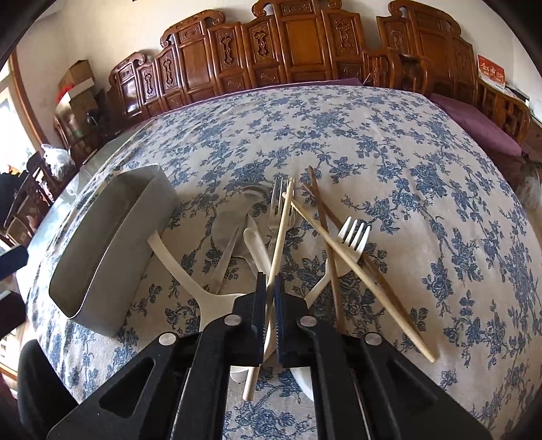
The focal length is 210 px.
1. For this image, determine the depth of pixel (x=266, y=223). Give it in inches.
Approx. 7.9 inches
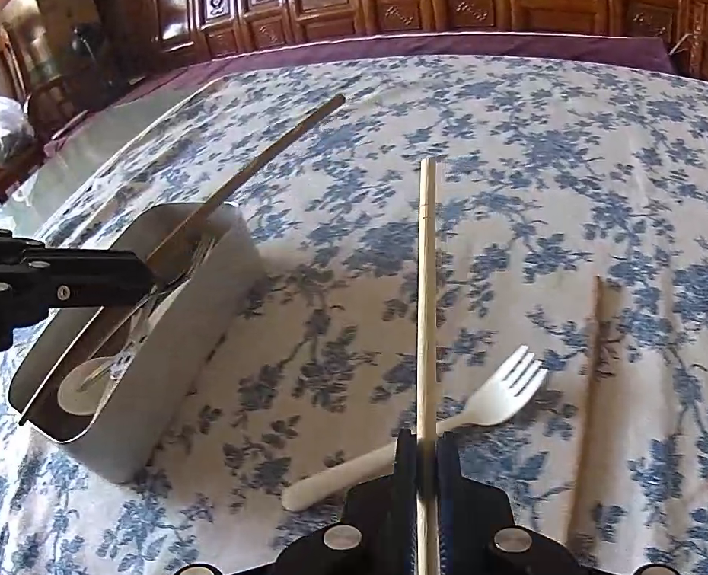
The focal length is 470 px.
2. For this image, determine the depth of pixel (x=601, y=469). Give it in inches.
Approx. 7.5 inches
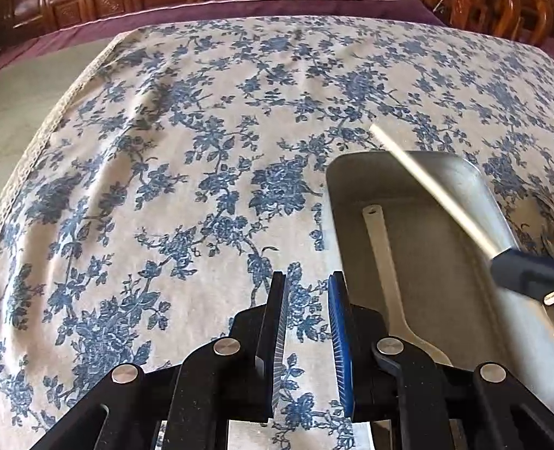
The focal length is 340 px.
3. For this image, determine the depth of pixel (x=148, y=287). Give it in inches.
Approx. 9.1 inches
